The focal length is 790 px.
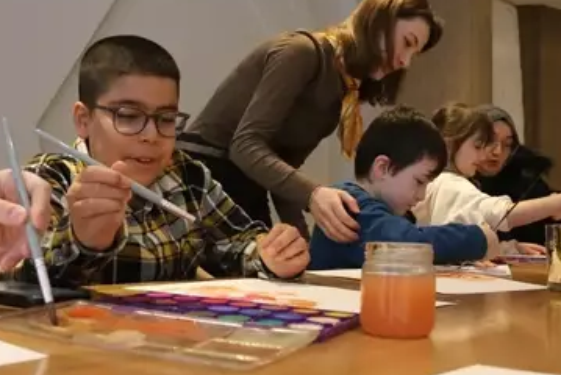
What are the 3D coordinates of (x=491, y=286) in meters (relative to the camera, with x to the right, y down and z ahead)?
(0.30, 0.14, 1.16)

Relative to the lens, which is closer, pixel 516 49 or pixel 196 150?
pixel 196 150

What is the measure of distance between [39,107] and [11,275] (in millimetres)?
1231

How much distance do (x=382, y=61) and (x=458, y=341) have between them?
119 centimetres

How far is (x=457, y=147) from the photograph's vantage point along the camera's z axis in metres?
2.53

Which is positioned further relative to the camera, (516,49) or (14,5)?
(516,49)

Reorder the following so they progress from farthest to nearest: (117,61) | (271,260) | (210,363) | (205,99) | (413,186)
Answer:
(205,99) > (413,186) > (117,61) > (271,260) > (210,363)

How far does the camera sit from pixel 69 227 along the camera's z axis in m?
1.03

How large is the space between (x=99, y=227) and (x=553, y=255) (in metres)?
0.63

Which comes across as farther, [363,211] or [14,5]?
[14,5]

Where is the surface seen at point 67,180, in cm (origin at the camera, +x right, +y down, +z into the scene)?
(-32, -1, 119)

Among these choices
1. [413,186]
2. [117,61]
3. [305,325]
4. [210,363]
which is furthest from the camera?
[413,186]

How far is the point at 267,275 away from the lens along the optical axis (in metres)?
1.16

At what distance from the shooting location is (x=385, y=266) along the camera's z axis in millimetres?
708

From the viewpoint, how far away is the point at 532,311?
0.90 meters

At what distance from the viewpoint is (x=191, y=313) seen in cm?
74

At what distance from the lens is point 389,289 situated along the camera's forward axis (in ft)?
2.25

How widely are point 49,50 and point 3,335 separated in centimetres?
167

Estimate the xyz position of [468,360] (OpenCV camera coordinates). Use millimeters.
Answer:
(140, 129, 601)

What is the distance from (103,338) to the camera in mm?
621

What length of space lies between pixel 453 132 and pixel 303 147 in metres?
0.81

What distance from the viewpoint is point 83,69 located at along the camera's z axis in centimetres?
142

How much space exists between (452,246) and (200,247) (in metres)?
0.45
